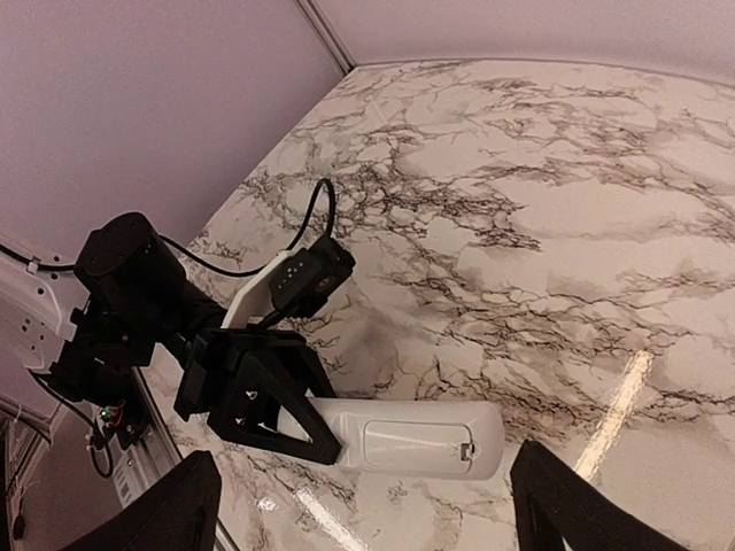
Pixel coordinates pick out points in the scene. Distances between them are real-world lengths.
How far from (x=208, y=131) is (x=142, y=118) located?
0.13 metres

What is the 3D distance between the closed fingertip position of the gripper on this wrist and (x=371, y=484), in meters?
0.22

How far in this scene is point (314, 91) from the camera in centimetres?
81.5

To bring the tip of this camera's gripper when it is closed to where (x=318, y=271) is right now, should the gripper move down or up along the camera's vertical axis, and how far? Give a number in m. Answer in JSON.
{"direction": "up", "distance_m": 0.052}

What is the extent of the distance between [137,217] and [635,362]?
0.37m

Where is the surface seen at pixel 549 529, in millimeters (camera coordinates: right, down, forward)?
(47, 64, 76)

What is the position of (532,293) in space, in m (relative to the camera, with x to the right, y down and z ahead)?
(0.144, 0.017, 0.307)

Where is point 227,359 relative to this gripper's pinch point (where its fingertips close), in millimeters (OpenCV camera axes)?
(-82, 2, 136)

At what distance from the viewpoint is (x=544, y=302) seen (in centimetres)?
29.7

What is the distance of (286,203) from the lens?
1.874 feet

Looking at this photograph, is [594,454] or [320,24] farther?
[320,24]

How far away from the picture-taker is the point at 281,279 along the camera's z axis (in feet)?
0.79

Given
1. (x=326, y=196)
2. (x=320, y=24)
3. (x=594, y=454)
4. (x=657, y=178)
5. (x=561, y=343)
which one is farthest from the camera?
(x=320, y=24)

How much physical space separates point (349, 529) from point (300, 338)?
15.9cm

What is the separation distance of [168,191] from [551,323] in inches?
26.31

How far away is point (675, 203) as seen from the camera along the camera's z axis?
274 millimetres

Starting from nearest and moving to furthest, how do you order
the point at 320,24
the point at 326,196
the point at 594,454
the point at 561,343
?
the point at 594,454
the point at 561,343
the point at 326,196
the point at 320,24

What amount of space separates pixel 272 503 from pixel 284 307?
201 millimetres

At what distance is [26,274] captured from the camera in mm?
248

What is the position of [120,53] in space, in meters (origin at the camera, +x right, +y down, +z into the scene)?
(-0.414, -0.379, 0.526)

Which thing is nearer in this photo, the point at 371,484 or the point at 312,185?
the point at 371,484

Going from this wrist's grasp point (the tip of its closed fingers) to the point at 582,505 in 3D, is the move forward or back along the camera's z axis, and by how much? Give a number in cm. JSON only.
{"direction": "back", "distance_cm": 3.3}

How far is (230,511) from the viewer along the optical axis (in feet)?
1.05

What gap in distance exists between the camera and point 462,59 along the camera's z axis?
23.33 inches

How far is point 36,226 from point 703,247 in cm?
88.8

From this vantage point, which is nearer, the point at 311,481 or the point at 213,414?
the point at 213,414

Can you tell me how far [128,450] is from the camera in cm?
43.7
